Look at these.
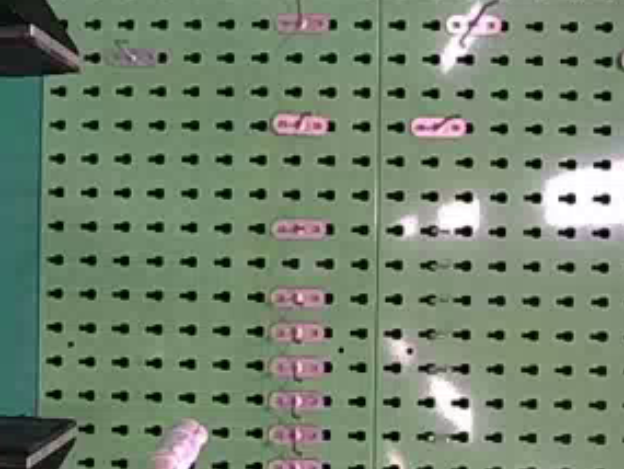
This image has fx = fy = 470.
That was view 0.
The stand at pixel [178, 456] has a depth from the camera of 14.8 inches.
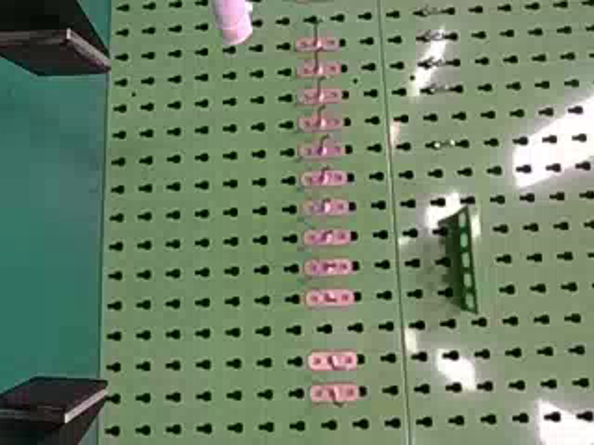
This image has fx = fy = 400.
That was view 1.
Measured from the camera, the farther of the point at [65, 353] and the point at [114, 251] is the point at [114, 251].
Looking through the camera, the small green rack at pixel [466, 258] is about 24.2 inches away.
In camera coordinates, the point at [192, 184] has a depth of 27.4 inches.
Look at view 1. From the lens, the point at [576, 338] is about 24.4 inches away.
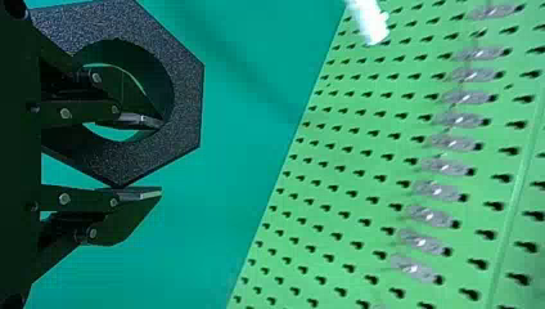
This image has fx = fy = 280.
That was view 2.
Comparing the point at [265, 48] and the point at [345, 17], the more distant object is the point at [345, 17].
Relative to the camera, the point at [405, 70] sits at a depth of 25.5 inches.
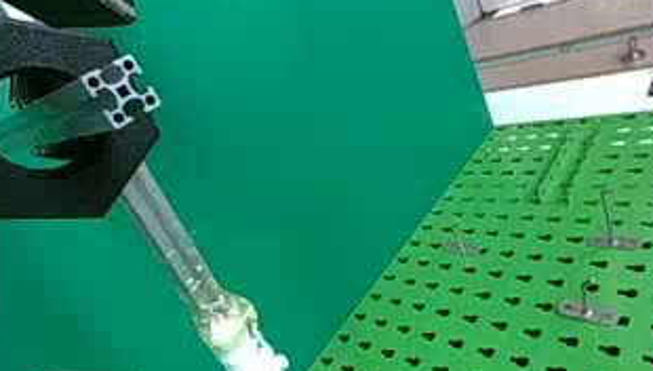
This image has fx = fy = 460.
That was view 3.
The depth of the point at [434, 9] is 39.7 inches.
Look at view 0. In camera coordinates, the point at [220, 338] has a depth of 26.9 inches.
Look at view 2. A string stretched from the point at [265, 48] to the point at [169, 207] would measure 17.1 inches.
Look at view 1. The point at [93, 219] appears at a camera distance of 26.7 inches.
